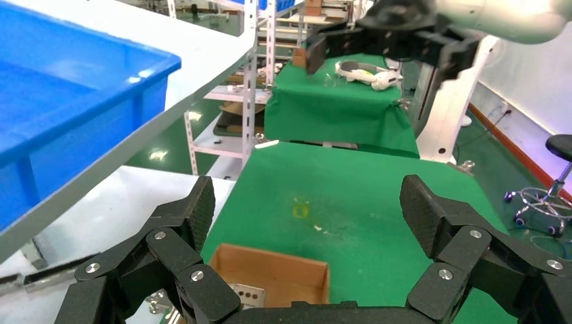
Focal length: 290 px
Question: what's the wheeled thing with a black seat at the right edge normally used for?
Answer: sitting on

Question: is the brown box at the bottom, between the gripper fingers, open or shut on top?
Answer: It's open on top.

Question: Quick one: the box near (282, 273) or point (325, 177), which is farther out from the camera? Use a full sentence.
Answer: Out of point (325, 177) and the box near (282, 273), the one further from the camera is point (325, 177).

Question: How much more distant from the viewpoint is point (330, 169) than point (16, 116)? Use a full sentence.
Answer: The front-to-back separation from point (16, 116) back to point (330, 169) is 18.9 inches.

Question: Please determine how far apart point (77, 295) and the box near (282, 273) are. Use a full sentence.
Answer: The distance of point (77, 295) from the box near (282, 273) is about 16.5 inches.

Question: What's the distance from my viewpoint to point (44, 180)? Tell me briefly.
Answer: The photo places point (44, 180) at a depth of 7.9 inches.

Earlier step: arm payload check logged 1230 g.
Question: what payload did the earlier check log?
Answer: The earlier check logged 1230 g.

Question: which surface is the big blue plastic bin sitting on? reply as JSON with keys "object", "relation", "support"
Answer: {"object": "blue plastic bin", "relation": "on", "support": "white shelf"}

